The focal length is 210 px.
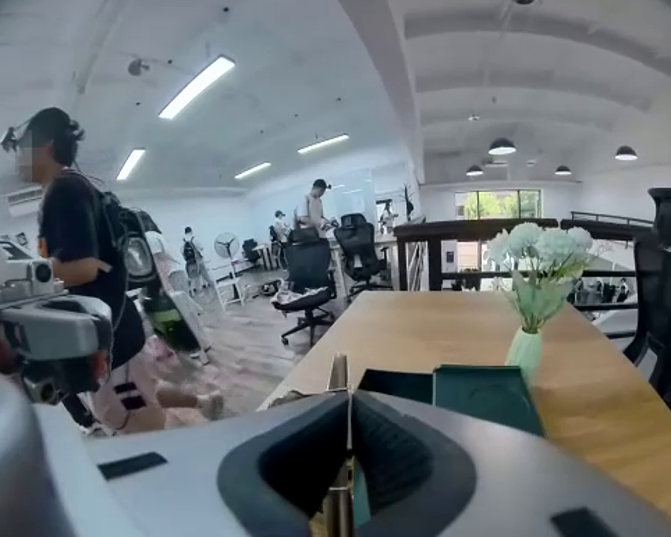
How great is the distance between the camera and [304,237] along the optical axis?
236.4 centimetres

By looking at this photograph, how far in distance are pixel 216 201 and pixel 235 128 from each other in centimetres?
219.9

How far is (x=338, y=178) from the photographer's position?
5.12 meters

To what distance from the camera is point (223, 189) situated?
18.737ft

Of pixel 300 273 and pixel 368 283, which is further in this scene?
pixel 368 283

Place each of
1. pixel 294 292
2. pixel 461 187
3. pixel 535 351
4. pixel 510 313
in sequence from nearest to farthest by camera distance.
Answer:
pixel 535 351 → pixel 510 313 → pixel 294 292 → pixel 461 187

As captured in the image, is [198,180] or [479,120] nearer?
[479,120]

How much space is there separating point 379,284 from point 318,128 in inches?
163.12

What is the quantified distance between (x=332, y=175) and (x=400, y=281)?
4.86 meters

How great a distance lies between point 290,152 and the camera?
5.12 meters

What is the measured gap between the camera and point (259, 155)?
528.8cm

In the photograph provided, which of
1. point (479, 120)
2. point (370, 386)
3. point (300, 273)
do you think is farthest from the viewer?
point (479, 120)

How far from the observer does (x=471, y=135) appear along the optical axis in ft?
15.40

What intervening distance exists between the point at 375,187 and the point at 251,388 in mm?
4880

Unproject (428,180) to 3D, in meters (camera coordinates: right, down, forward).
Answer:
(2.855, -2.846, 6.056)

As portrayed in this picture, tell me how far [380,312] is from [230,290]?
395.6 centimetres

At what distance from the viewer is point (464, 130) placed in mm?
4472

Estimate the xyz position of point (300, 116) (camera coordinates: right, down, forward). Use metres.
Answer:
(-0.819, -3.376, 4.166)

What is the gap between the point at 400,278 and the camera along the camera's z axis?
3.154ft

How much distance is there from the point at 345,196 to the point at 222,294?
358.1 cm

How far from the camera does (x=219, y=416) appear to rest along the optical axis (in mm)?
1141

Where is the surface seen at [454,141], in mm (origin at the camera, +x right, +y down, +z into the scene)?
(3359, -3808, 5143)
